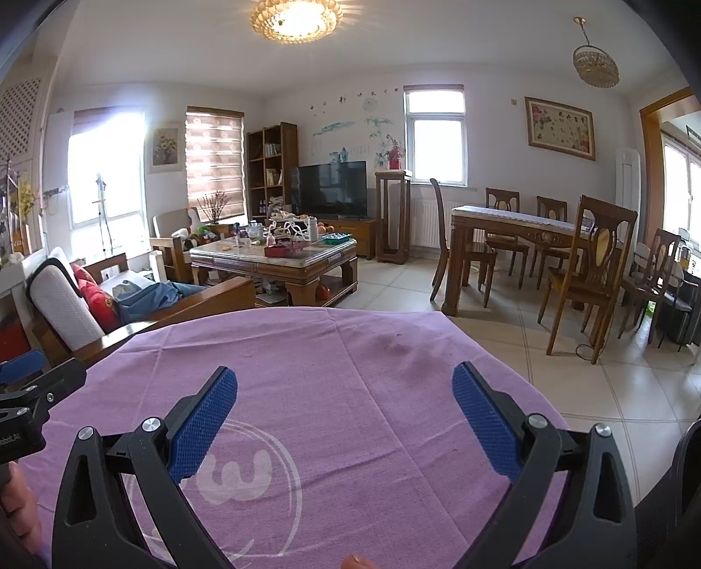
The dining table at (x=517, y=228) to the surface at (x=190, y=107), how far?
4.56 metres
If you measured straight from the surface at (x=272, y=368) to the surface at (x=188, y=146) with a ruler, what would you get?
4.34 metres
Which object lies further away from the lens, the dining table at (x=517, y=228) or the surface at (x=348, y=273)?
The surface at (x=348, y=273)
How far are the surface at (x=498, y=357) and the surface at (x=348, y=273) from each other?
1.54 metres
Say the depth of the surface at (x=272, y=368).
0.34 metres
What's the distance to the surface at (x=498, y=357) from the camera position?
1.53 metres
